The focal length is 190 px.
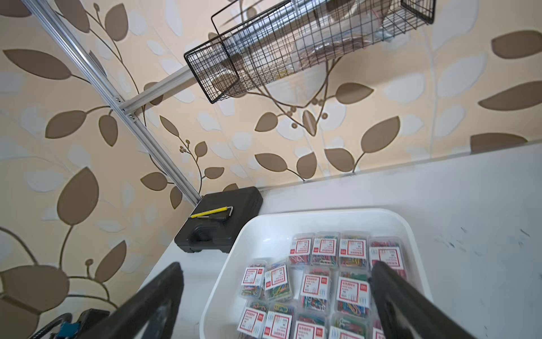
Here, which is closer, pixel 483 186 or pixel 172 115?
pixel 483 186

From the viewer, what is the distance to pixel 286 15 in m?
0.382

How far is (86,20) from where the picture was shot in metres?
0.504

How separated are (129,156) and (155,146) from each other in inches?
3.49

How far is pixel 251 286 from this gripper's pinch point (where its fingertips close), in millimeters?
359

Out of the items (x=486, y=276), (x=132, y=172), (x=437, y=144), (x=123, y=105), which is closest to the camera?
(x=486, y=276)

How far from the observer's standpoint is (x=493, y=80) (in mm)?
383

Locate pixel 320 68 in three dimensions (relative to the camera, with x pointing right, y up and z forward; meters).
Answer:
(0.106, 0.216, 0.450)

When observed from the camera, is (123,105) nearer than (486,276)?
No

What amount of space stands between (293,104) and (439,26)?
0.319 metres

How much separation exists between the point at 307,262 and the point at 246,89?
0.393 meters

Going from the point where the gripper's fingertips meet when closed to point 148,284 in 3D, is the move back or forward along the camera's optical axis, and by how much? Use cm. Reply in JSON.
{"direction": "back", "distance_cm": 1.8}

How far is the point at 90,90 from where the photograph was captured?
0.585 meters

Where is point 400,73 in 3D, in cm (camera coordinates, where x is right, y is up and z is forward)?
(27.4, 19.0, 41.6)

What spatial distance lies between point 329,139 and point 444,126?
0.874 ft

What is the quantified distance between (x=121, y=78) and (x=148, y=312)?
736 mm

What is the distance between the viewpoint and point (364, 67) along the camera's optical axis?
1.401 ft

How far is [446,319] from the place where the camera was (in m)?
0.065

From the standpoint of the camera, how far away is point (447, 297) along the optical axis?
28.0 centimetres

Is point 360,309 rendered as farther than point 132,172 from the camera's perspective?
No

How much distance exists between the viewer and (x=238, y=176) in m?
0.724

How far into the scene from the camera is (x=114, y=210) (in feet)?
2.030

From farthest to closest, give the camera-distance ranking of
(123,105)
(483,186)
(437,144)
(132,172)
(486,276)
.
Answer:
(132,172) > (123,105) > (437,144) > (483,186) > (486,276)

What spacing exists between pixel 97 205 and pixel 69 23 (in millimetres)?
480

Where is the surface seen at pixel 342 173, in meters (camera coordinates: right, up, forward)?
(0.210, -0.021, 0.595)

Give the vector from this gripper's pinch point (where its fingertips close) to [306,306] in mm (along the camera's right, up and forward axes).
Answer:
(52, -174, 231)

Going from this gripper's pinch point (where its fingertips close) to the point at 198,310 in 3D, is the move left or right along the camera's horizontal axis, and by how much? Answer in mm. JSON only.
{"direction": "left", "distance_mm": 180}
